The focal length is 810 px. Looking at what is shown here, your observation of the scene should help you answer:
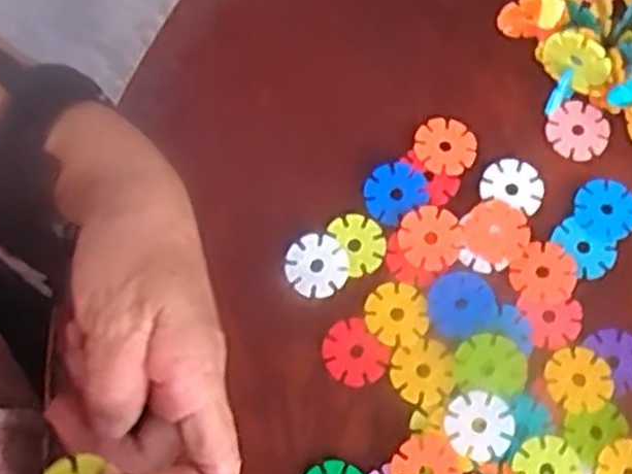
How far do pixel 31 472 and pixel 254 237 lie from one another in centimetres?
15.9

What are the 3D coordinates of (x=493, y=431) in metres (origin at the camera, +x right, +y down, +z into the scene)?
(0.082, 0.090, 0.372)

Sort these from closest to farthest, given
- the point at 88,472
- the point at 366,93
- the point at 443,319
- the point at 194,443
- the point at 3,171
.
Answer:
the point at 88,472, the point at 194,443, the point at 3,171, the point at 443,319, the point at 366,93

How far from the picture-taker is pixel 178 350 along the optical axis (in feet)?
0.97

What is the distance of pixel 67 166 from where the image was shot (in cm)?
32.4

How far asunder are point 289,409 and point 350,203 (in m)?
0.11

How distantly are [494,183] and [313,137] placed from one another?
9.6 cm

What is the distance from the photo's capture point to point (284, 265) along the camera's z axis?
40.4 cm

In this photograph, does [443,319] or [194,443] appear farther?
[443,319]

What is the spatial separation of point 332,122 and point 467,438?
17.5cm

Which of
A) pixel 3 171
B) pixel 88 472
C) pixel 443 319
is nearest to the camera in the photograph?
pixel 88 472

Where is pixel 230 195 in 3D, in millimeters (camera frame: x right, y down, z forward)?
(-43, -21, 413)

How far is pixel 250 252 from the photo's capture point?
15.94 inches

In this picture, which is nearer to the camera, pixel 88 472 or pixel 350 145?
pixel 88 472

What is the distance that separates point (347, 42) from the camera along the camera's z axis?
44.5 cm

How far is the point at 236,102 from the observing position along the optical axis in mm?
433

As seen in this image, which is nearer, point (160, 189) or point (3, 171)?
point (160, 189)

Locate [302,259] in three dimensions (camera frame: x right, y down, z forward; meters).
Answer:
(-0.007, 0.011, 0.405)

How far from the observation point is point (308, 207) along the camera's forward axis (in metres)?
0.41

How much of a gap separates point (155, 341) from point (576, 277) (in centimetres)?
21.4

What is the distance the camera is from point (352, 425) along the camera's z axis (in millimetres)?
381

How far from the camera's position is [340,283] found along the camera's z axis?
1.319ft

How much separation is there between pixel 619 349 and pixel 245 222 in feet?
0.63
